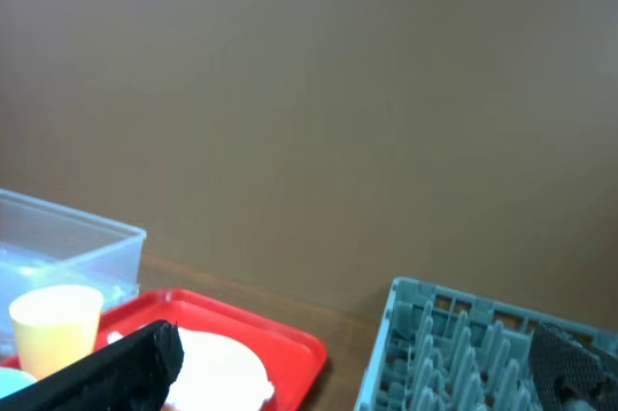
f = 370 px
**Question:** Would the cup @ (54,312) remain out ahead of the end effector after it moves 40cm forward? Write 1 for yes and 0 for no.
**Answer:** 0

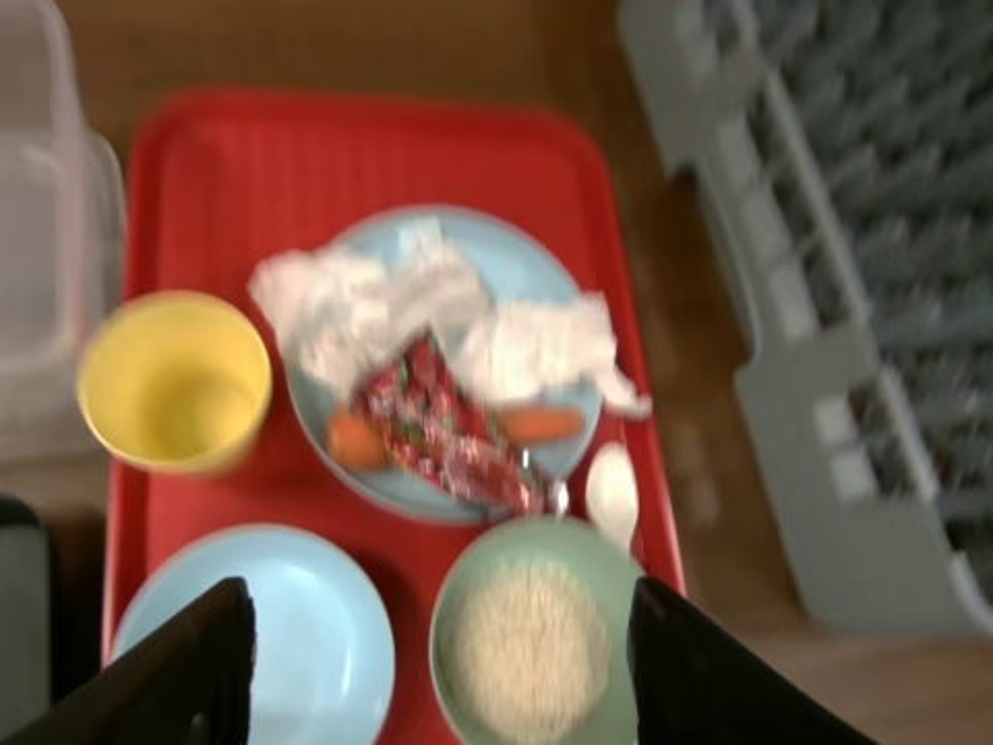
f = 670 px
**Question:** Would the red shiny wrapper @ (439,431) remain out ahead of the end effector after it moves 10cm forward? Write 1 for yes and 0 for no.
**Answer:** 1

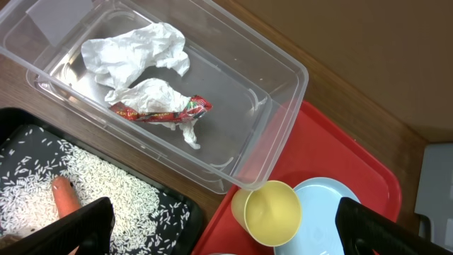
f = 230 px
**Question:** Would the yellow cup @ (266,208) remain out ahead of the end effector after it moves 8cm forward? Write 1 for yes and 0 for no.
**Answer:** 1

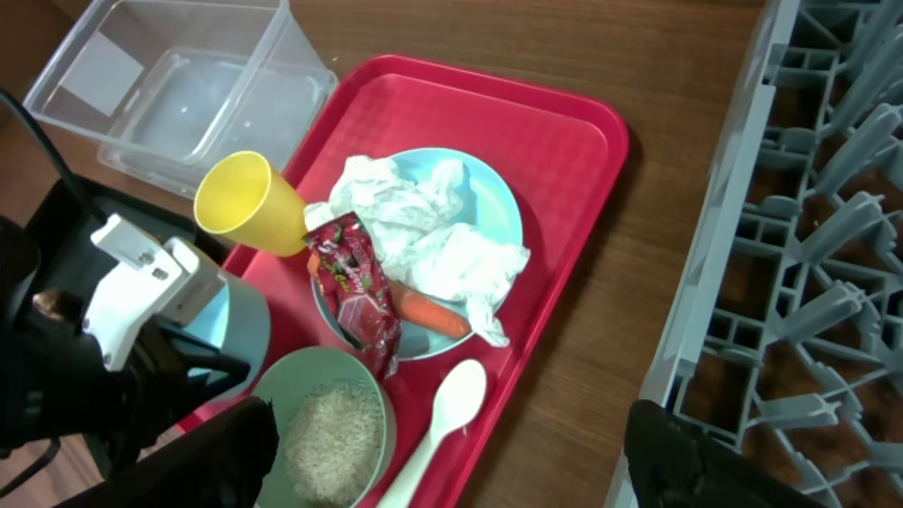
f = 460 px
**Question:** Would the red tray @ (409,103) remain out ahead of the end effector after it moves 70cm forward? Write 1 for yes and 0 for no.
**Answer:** 0

